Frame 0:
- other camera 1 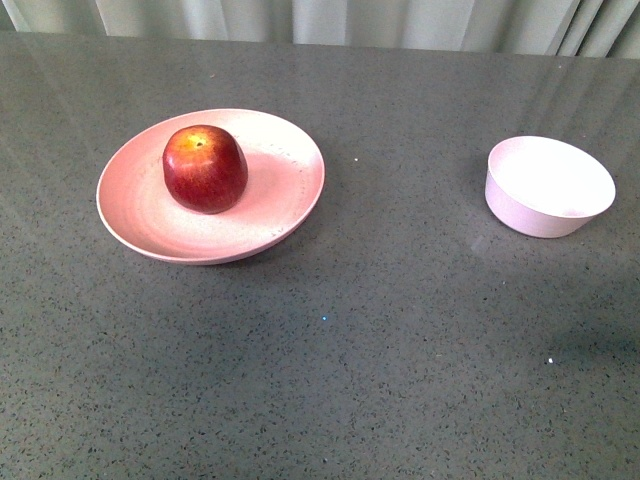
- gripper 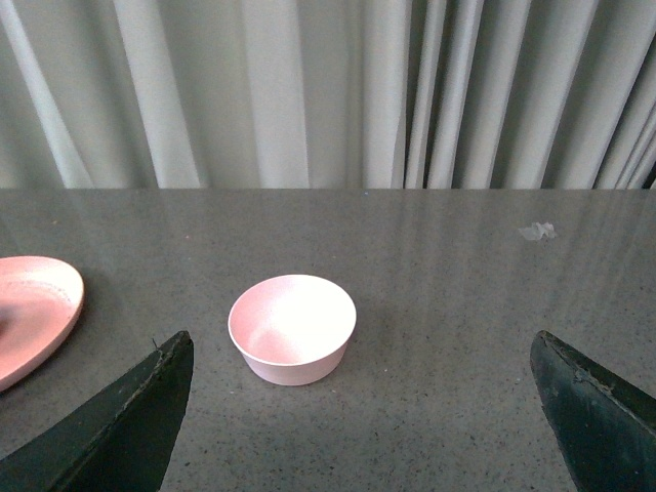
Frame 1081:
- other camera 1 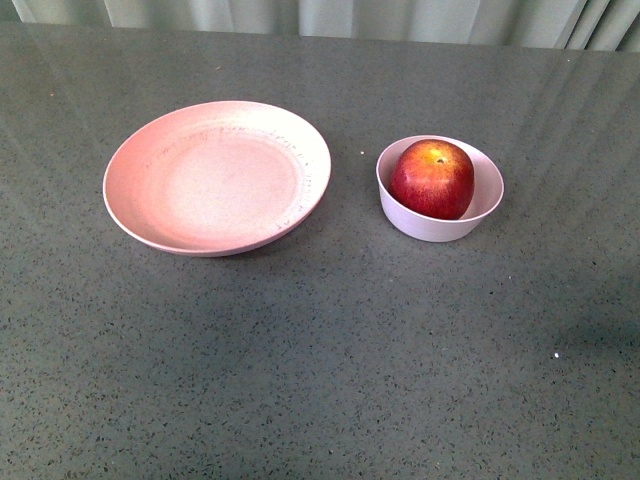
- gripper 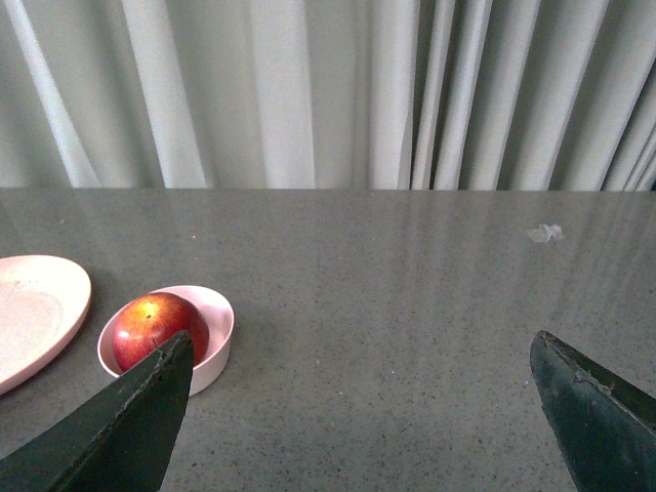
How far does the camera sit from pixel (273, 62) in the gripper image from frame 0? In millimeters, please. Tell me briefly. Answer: I'd say 597 millimetres.
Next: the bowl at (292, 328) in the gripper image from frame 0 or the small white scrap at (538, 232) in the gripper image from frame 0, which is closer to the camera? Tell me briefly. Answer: That would be the bowl.
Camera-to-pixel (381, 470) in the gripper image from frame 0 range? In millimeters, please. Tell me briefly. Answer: Maybe 306 millimetres.
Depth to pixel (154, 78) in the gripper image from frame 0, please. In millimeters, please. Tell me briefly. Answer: Around 608 millimetres.
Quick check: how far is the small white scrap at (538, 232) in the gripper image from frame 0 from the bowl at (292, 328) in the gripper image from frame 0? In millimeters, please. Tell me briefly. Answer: It's about 399 millimetres.
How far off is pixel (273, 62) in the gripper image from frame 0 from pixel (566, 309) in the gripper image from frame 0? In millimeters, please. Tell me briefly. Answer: About 509 millimetres apart.
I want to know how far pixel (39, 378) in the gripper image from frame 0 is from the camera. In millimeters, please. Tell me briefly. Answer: I'd say 375 millimetres.
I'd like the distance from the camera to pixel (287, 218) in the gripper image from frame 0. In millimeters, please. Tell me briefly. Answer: I'd say 630 millimetres.
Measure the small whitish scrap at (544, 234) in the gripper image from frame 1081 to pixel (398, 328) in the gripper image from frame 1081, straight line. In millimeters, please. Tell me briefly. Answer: Roughly 311 millimetres.
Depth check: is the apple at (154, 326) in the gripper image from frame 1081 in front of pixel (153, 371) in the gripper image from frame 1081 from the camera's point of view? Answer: no
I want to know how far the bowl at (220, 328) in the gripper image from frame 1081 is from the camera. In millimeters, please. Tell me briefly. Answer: About 403 millimetres from the camera.
